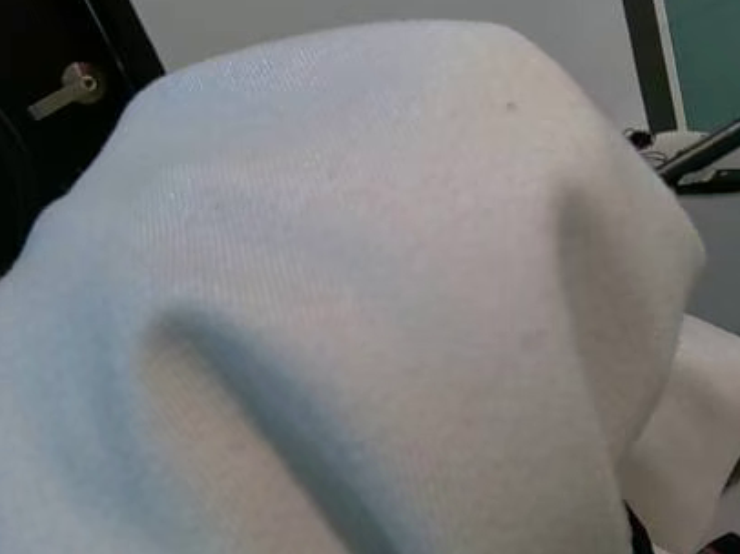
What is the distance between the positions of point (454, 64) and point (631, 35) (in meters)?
1.355

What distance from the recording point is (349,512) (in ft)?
0.208

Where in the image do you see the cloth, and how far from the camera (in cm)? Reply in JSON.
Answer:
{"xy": [328, 330], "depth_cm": 6.2}

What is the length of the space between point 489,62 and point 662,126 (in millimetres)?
1396

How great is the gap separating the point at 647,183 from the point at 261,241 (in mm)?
46

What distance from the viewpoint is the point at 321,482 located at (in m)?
0.064

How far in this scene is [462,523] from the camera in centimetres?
6.1

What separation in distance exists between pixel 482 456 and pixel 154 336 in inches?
1.18

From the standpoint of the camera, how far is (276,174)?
66 mm

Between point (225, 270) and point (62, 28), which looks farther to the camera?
point (62, 28)

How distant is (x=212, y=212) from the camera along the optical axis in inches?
2.58

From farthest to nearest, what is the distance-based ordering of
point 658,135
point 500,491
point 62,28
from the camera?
point 658,135
point 62,28
point 500,491

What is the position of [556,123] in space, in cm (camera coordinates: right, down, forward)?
(1.7, -1.4, 6.8)

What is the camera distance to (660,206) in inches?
3.15

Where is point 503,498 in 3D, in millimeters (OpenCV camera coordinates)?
(11, 18, 61)

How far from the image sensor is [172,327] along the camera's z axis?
6.3 cm

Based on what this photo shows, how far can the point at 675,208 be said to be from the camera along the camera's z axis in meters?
0.087

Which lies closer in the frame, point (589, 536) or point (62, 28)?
point (589, 536)
